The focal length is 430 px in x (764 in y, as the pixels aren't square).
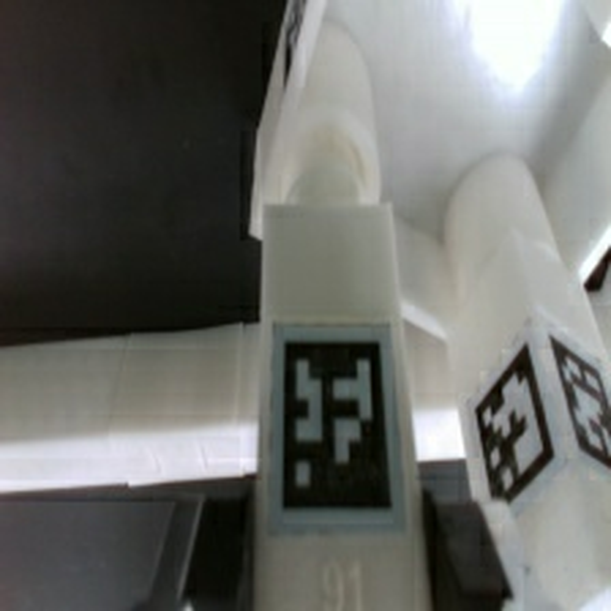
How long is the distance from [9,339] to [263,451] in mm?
169

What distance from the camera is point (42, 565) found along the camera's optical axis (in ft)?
0.913

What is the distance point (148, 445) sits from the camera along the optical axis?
0.167 m

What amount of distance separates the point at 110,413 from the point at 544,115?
0.169 meters

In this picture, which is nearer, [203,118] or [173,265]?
[203,118]

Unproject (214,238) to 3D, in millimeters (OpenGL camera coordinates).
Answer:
(-37, 14, -167)

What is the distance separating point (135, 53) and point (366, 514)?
0.111 metres

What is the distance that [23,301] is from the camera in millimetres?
180

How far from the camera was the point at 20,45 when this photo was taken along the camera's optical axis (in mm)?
133

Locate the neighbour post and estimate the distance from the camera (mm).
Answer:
(533, 328), 114 mm

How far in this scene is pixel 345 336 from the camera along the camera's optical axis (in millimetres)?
78

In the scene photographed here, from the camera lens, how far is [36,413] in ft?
0.566

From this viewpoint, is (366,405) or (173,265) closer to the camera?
(366,405)

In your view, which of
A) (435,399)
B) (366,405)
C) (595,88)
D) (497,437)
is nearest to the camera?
(366,405)

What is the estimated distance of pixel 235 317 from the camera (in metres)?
0.185

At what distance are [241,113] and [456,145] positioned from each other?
74mm

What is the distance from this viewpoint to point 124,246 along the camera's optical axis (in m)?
0.168

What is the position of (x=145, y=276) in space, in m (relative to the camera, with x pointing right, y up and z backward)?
(-0.066, 0.005, -0.175)
